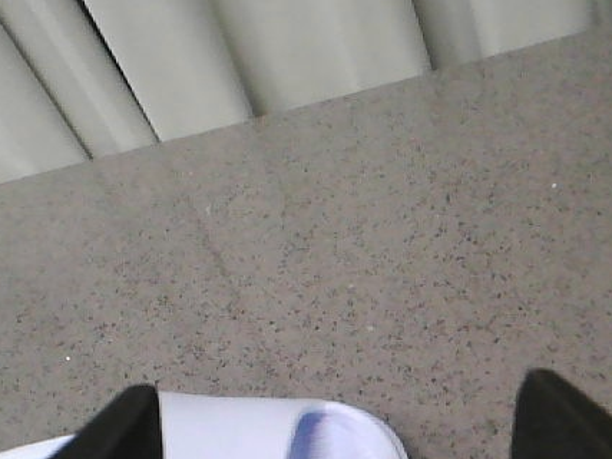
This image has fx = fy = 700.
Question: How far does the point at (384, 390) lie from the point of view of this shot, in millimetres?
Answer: around 350mm

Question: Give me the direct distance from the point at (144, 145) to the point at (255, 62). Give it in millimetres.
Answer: around 136mm

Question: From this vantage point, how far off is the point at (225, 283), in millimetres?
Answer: around 466mm

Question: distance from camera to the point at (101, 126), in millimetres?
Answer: around 679mm

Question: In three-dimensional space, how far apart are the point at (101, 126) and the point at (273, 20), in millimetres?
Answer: around 196mm

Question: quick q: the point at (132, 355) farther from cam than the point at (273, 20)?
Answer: no

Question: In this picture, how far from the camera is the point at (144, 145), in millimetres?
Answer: around 681mm

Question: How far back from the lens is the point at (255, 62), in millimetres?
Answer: around 644mm

